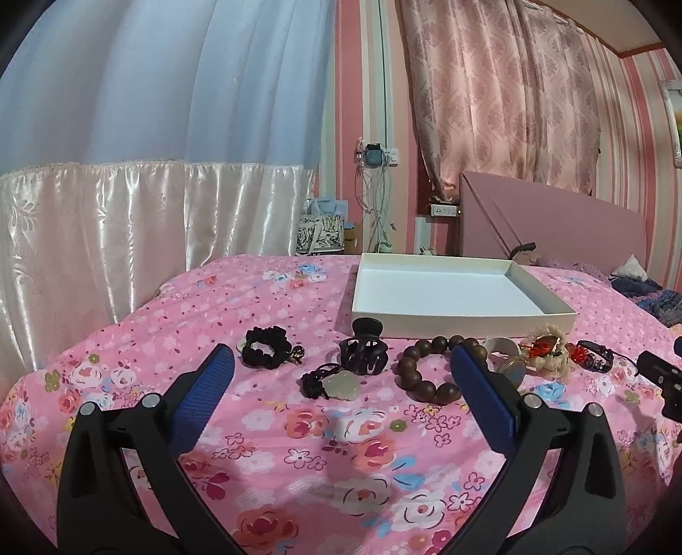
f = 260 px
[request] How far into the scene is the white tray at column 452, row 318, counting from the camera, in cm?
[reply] about 28.1 centimeters
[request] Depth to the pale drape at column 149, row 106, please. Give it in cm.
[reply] about 28.3 centimeters
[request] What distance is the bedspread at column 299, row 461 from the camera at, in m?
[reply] about 0.147 meters
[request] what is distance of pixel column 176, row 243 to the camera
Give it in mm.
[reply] about 447 millimeters
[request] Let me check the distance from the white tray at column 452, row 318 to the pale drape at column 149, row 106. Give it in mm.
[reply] about 550 millimeters
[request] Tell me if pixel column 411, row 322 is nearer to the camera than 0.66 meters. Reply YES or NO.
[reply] YES
